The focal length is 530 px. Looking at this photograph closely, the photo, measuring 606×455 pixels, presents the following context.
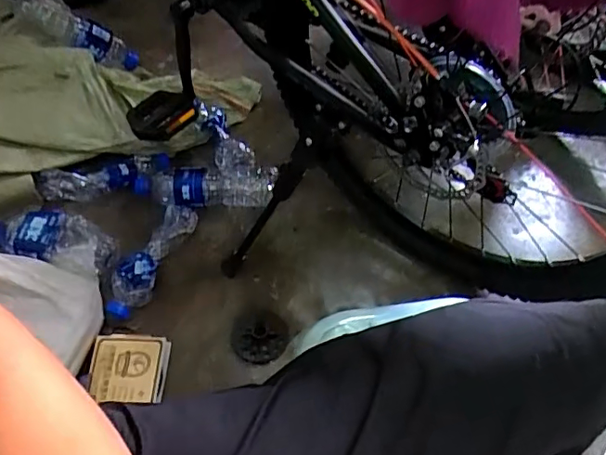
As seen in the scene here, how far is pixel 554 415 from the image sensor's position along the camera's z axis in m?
0.409

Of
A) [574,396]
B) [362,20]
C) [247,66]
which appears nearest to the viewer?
[574,396]

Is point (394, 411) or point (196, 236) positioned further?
point (196, 236)

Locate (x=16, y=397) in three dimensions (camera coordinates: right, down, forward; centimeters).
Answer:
(-12.7, 7.6, 23.6)

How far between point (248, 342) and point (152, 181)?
12.34 inches

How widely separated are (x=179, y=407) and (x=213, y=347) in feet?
1.267

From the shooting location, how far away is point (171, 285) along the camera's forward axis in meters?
0.785

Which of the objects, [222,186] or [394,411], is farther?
[222,186]

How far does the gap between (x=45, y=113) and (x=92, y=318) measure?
14.97 inches

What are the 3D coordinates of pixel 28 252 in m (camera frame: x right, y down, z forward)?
(-0.398, 0.036, 0.770)

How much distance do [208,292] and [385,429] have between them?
0.464 m

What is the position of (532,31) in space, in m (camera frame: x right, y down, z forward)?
(0.347, -0.298, 0.807)

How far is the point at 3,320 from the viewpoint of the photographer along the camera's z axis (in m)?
0.249

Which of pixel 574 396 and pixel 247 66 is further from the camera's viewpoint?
pixel 247 66

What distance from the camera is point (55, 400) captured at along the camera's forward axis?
0.256 metres

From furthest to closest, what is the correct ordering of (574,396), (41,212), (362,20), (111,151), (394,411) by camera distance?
(111,151) > (41,212) > (362,20) > (574,396) > (394,411)

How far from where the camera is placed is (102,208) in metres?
0.874

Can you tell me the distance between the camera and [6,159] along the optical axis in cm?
82.2

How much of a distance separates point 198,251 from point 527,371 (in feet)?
1.803

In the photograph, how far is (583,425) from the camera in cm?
42.6

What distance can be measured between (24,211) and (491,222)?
0.741m

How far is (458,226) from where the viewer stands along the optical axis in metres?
0.868

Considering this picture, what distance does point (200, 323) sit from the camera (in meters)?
0.751
